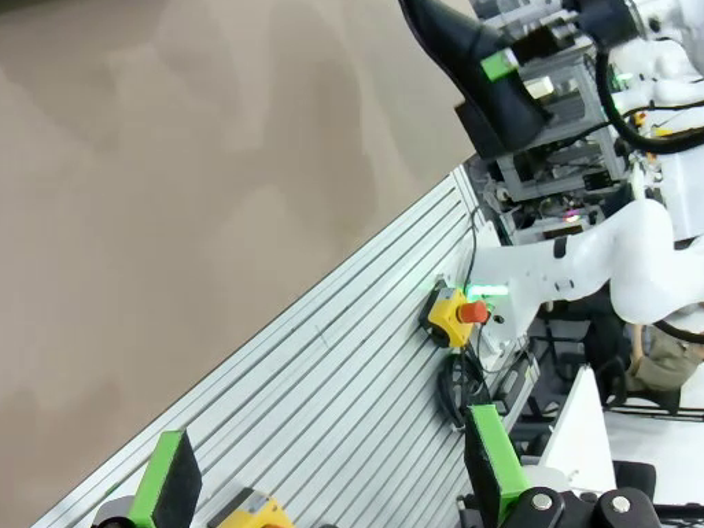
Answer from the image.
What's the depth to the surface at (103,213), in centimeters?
I'd estimate 35.9 centimeters.
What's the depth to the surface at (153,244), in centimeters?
I'd estimate 38.8 centimeters.
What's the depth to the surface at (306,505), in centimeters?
I'd estimate 62.8 centimeters.
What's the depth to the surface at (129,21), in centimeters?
I'd estimate 38.8 centimeters.
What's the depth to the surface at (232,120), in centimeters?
I'd estimate 46.1 centimeters.
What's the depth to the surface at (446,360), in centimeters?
I'd estimate 87.5 centimeters.
